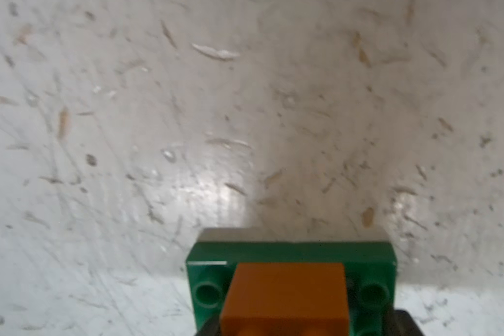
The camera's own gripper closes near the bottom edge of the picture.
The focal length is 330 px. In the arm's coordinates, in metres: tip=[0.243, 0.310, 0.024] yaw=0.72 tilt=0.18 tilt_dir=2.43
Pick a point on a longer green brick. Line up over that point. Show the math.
Longer green brick: pixel (290, 255)
Where the gripper would land: (303, 335)
Error right in the image: about -0.004 m
Error up in the image: about 0.017 m
Image right, in the arm's axes = (cos(yaw), sin(yaw)) = (cos(0.72), sin(0.72)) = (0.752, 0.659)
Image up, in the arm's axes = (-sin(yaw), cos(yaw)) = (-0.659, 0.752)
Move = error right * image right + error up * image up = -0.004 * (0.752, 0.659) + 0.017 * (-0.659, 0.752) = (-0.014, 0.010) m
Goal = tip + move = (0.243, 0.310) + (-0.014, 0.010) = (0.229, 0.320) m
Length of the move = sqrt((-0.014)^2 + 0.010^2) = 0.017 m
Already lined up (within 0.02 m)? 0.017 < 0.02, so yes
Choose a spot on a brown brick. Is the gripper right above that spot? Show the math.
Brown brick: pixel (284, 302)
Where the gripper would land: (303, 335)
Error right in the image: about -0.004 m
Error up in the image: about 0.017 m
Image right, in the arm's axes = (cos(yaw), sin(yaw)) = (cos(0.72), sin(0.72)) = (0.752, 0.659)
Image up, in the arm's axes = (-sin(yaw), cos(yaw)) = (-0.659, 0.752)
Move = error right * image right + error up * image up = -0.004 * (0.752, 0.659) + 0.017 * (-0.659, 0.752) = (-0.014, 0.010) m
Goal = tip + move = (0.243, 0.310) + (-0.014, 0.010) = (0.229, 0.320) m
Length of the move = sqrt((-0.014)^2 + 0.010^2) = 0.017 m
Lined up (within 0.02 m)? 0.017 < 0.02, so yes
